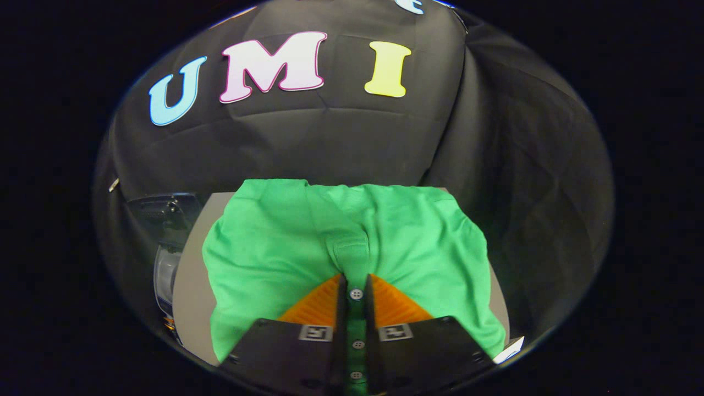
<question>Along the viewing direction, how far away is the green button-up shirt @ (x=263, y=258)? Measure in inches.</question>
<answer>about 5.5 in</answer>
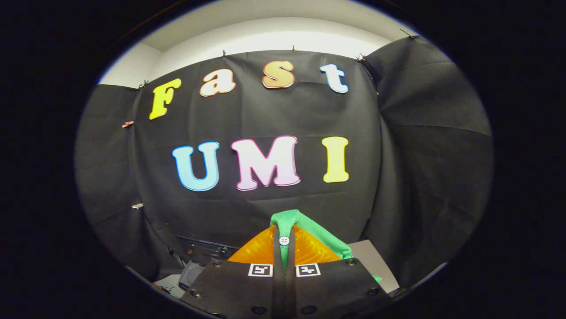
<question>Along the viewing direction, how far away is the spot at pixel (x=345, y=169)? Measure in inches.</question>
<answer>about 33.8 in</answer>
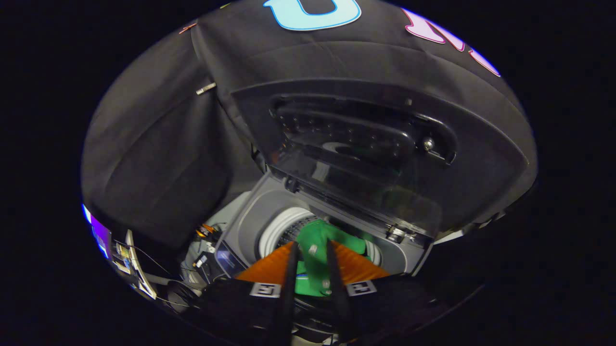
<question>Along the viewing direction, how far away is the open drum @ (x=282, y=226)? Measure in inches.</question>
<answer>about 14.7 in</answer>
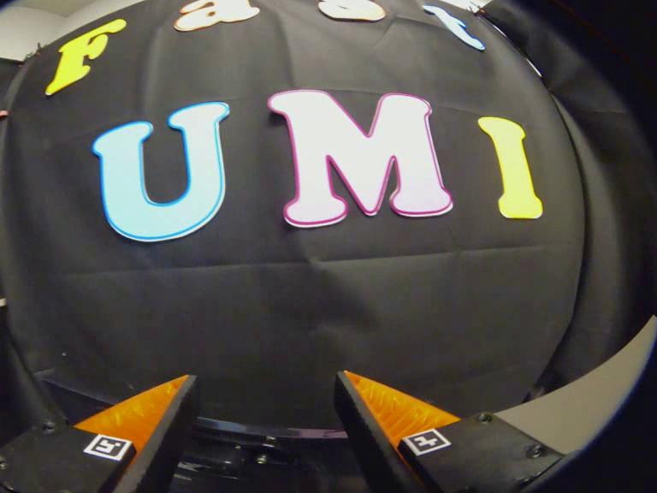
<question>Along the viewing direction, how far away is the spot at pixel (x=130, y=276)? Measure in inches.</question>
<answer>about 18.8 in</answer>
